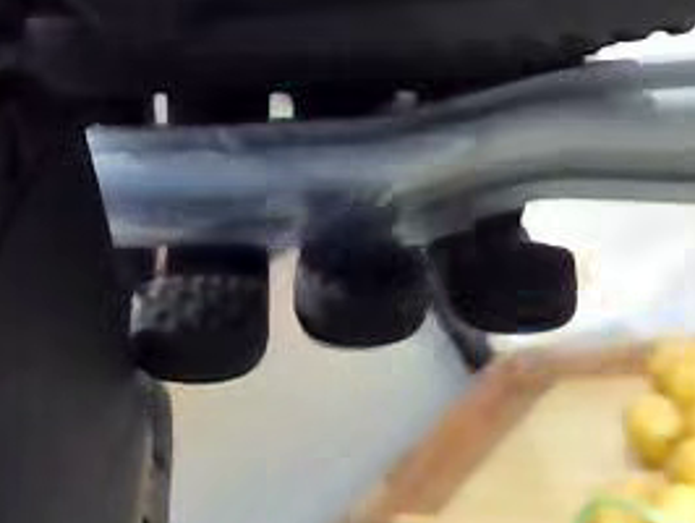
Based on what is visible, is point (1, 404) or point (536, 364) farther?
point (536, 364)

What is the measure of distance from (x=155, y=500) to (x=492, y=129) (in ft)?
0.213

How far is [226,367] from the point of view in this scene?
10.2 centimetres

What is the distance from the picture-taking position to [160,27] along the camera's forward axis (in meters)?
0.062

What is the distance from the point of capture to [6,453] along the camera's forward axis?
68 millimetres

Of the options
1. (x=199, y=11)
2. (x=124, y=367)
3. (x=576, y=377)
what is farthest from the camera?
(x=576, y=377)

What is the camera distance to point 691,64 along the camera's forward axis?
3.64 inches

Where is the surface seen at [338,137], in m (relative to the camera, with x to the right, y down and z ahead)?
(-0.001, -0.015, 0.095)

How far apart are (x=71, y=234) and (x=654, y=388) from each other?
68.9 centimetres

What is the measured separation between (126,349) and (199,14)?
0.154 feet

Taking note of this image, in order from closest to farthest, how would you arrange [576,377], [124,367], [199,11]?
[199,11]
[124,367]
[576,377]

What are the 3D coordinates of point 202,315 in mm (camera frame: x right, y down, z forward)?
(-19, 7, 101)

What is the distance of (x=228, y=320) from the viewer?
4.00 inches

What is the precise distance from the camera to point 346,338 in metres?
0.117

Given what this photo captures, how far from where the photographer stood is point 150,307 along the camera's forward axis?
3.90 inches

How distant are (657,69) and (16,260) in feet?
0.233

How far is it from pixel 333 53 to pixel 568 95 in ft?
0.113

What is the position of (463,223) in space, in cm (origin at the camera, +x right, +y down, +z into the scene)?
(1.4, -0.5, 10.3)

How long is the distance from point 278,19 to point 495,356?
0.782 metres

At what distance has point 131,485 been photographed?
94 millimetres

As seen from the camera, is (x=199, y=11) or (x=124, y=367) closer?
(x=199, y=11)

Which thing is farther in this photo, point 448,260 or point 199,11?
point 448,260

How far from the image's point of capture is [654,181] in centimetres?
9.8
